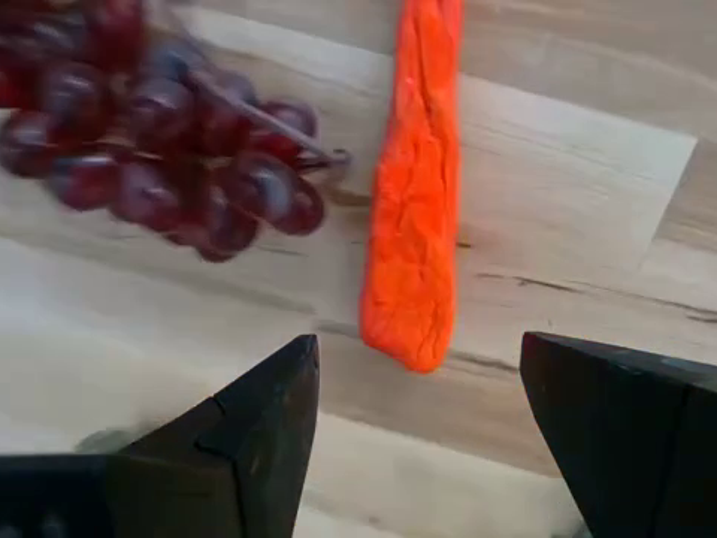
fingertips to the orange carrot at pixel (x=407, y=313) along approach axis: 4 centimeters.
